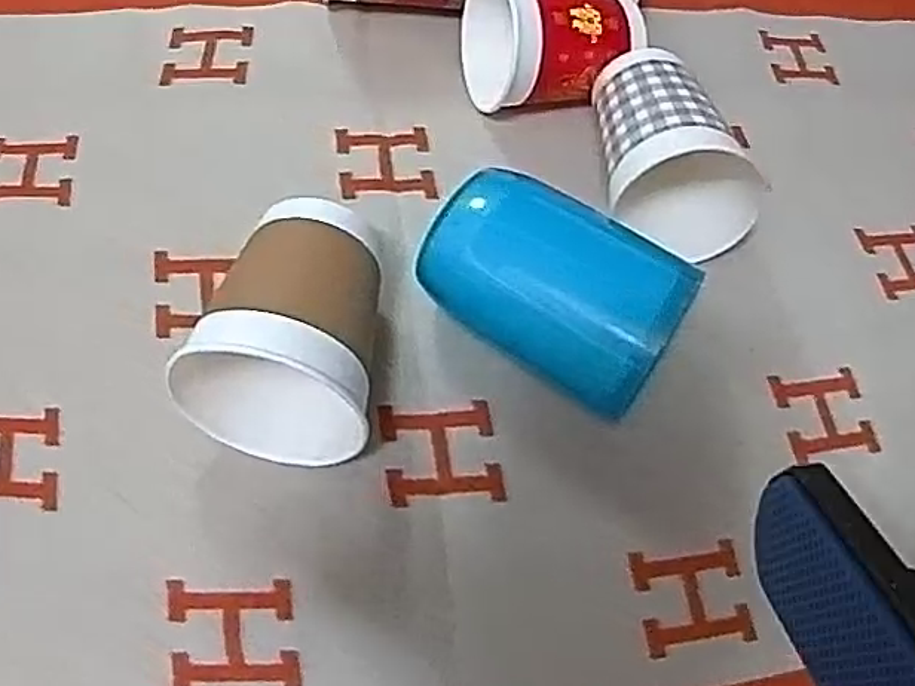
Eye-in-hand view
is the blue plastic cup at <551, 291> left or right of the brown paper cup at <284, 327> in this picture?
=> right
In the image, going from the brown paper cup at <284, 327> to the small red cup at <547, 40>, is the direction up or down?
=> up
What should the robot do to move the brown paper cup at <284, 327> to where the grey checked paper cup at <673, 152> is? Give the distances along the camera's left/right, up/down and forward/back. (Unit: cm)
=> 15.9 right, then 6.6 up, then 5.4 forward
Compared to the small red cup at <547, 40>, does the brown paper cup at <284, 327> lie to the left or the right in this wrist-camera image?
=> left
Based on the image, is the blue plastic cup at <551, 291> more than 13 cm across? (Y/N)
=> N
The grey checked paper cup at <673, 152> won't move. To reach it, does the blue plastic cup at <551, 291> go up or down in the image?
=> up
